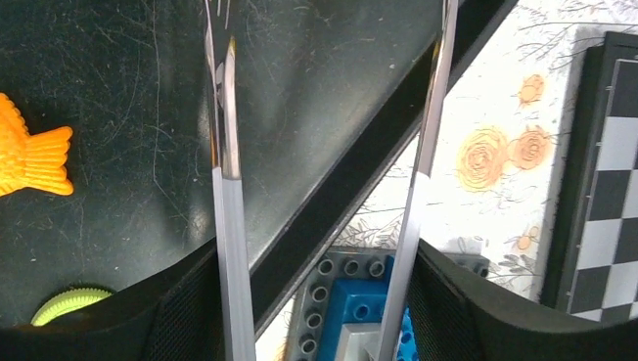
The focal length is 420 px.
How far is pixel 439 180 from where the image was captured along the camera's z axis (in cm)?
25.6

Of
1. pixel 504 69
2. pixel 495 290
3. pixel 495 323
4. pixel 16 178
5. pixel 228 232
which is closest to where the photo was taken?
pixel 495 323

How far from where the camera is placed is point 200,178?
20.5 cm

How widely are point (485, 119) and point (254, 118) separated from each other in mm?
144

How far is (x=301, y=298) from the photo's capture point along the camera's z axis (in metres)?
0.231

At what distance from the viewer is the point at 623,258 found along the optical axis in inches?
12.01

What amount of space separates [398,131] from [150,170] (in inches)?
4.81

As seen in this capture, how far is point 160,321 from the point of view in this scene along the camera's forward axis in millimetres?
83

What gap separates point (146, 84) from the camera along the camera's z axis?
188mm

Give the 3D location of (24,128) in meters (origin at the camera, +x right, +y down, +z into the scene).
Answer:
(-0.119, -0.021, 0.170)

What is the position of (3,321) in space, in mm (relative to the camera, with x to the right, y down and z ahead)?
(-142, 63, 188)

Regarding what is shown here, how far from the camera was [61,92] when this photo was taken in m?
0.177

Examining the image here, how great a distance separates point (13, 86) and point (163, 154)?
0.063 m

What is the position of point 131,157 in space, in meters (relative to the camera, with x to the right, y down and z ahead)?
(-0.085, -0.010, 0.192)

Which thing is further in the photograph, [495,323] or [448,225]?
[448,225]

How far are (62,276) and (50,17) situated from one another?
0.370ft

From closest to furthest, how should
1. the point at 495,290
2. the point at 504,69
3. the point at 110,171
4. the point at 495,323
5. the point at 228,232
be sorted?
1. the point at 495,323
2. the point at 495,290
3. the point at 228,232
4. the point at 110,171
5. the point at 504,69

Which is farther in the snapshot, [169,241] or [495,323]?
[169,241]

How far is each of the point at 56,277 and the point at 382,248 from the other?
6.68 inches

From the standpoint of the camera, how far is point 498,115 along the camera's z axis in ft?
0.857

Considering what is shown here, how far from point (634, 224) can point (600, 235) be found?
35mm

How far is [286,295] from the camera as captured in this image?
0.685 feet

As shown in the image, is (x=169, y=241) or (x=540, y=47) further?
(x=540, y=47)
